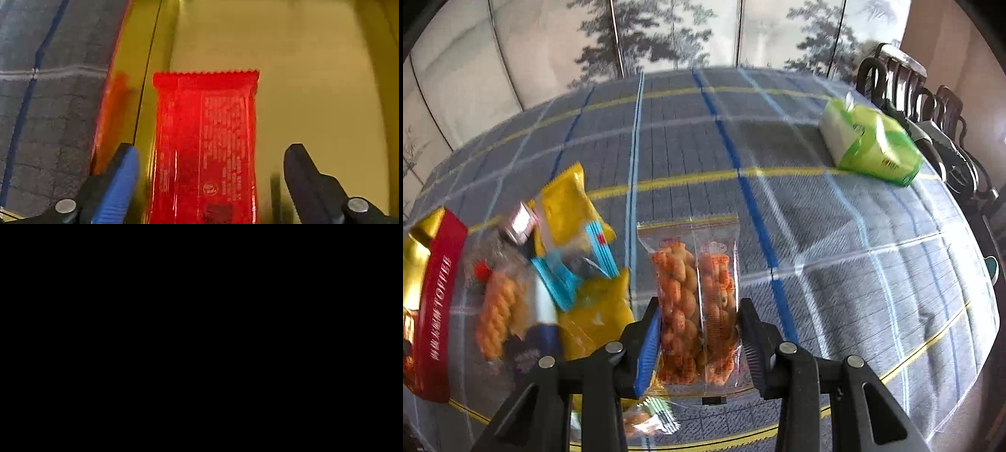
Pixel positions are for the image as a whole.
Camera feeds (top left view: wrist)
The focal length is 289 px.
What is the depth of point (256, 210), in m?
0.124
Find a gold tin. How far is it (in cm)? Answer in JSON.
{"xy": [306, 55], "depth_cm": 18.0}
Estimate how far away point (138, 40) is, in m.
0.160
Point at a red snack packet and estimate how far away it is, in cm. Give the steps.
Location: (206, 171)
Edges: (152, 172), (255, 170)
Apparent size = √((255 - 152)² + (172 - 170)²) = 103 px
Actual size ≈ 5.1 cm
Distance = focal length × actual size / apparent size = 289 × 5.1 / 103 = 14.3 cm
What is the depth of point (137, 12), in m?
0.155
